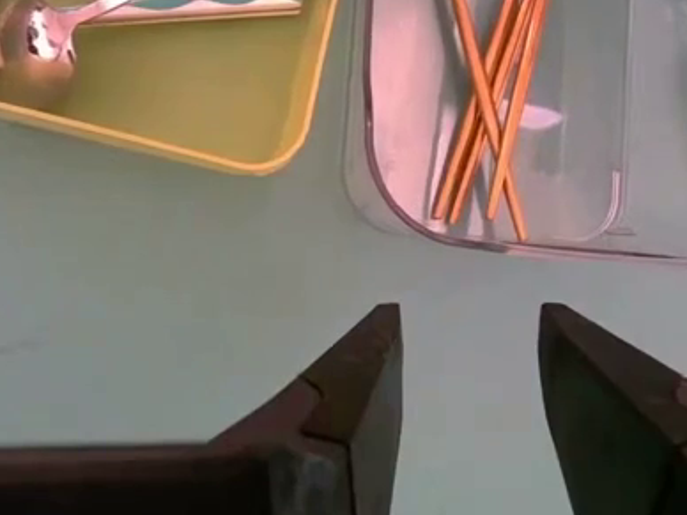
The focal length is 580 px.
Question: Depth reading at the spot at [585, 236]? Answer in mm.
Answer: ~284mm

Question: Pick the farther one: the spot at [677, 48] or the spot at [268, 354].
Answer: The spot at [677, 48]

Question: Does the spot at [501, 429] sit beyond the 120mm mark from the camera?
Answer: Yes

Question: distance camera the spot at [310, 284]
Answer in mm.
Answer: ~259mm

